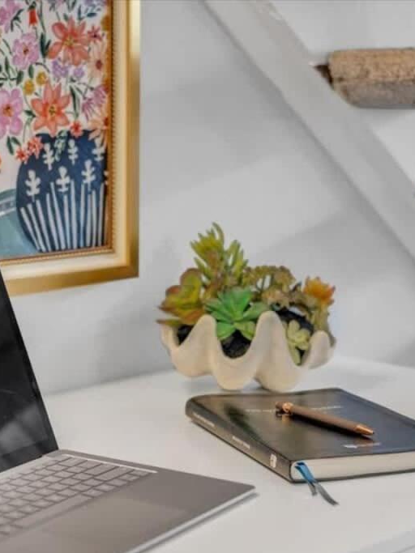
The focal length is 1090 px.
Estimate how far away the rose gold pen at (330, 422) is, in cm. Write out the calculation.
Opposite edges: (275, 405), (374, 433)
True span across the view: about 11.5 cm
Apparent span = sqrt((374 - 275)^2 + (433 - 405)^2) = 103 px
Depth = focal length * true span / apparent span = 1090 * 11.5 / 103 = 121.7 cm
